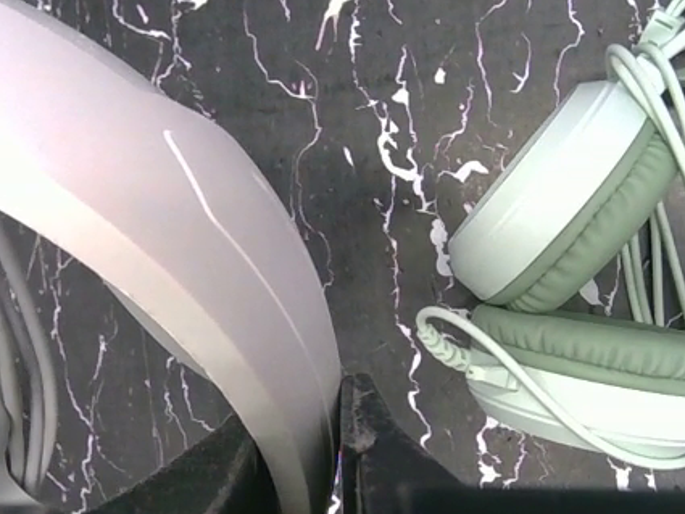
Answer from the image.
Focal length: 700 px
Estimate the distance between the camera and pixel (432, 49).
[A] 184 millimetres [B] 349 millimetres
Answer: [B] 349 millimetres
Along the camera's viewing axis, how much farther is pixel (421, 118) than pixel (20, 160)?
[A] 142 millimetres [B] 270 millimetres [C] 514 millimetres
Answer: [B] 270 millimetres
Estimate, in the real 3D scene, the distance from pixel (63, 131) to pixel (50, 49).
[A] 30 millimetres [B] 14 millimetres [C] 62 millimetres
Answer: [B] 14 millimetres
Taking depth into account, what's the distance between pixel (421, 118) and pixel (171, 84)?
[A] 92 millimetres [B] 41 millimetres [C] 61 millimetres [D] 139 millimetres
Answer: [D] 139 millimetres
Give me the depth of pixel (141, 226).
[A] 89 millimetres [B] 172 millimetres
Answer: [A] 89 millimetres
Estimate how far from the lens pixel (171, 84) is.
[A] 388 millimetres [B] 124 millimetres [C] 219 millimetres [D] 687 millimetres
Answer: [A] 388 millimetres
What is the distance between the camera and pixel (63, 131)?
[A] 125 millimetres [B] 87 millimetres [C] 61 millimetres [D] 180 millimetres
Answer: [B] 87 millimetres
